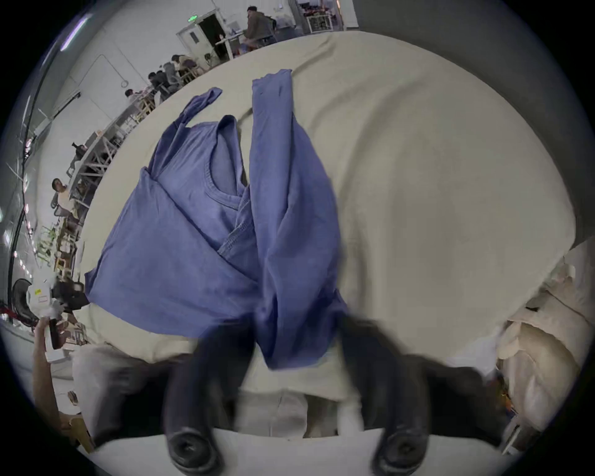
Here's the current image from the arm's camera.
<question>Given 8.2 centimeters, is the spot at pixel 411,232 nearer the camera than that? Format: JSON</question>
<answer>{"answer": false}</answer>
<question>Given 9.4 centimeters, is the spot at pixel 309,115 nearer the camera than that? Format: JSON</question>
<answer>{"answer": false}</answer>
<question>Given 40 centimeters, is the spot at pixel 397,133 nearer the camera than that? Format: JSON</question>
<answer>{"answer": true}</answer>
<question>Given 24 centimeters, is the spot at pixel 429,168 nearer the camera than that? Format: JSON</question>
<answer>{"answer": true}</answer>
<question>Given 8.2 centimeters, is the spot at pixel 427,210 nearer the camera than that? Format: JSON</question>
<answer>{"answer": false}</answer>
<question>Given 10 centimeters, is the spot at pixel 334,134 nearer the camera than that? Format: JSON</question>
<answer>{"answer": false}</answer>
